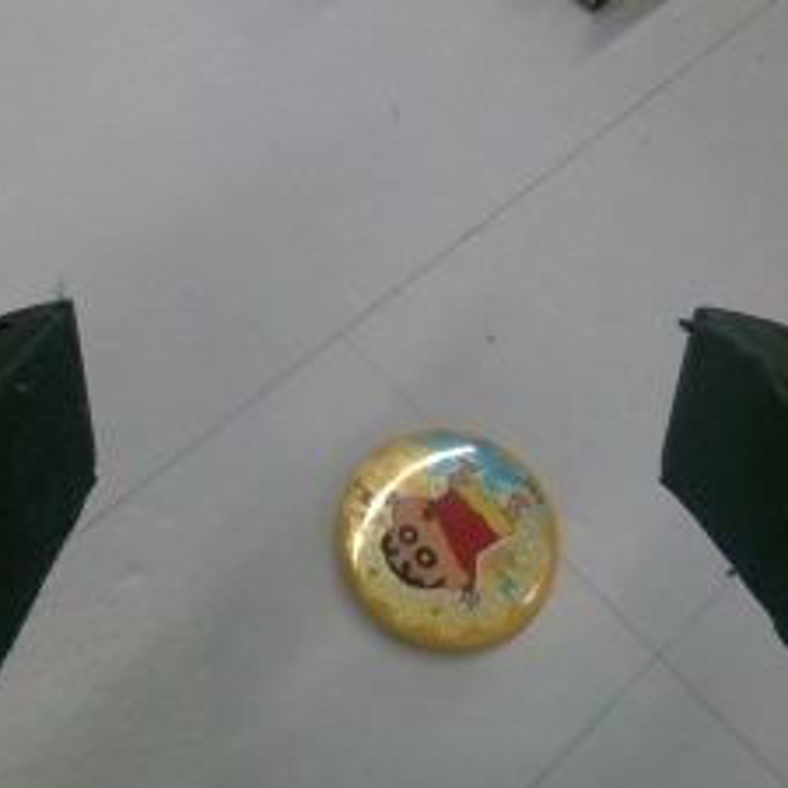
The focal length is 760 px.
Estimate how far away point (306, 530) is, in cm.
15.4
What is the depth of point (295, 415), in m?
0.165
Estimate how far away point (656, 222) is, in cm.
18.1
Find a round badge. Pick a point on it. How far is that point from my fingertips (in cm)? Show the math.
Where the fingertips would meet: pixel (363, 387), depth ≈ 10.8 cm
Round badge: pixel (446, 513), depth ≈ 14.9 cm
Ahead = object depth − fingertip depth = 14.9 − 10.8 = 4.1 cm
Right of the fingertips ≈ 1.8 cm
Down from the fingertips ≈ 2.3 cm
Distance = √(ahead² + right² + down²) = √(4.1² + 1.8² + 2.3²) = 5.0 cm
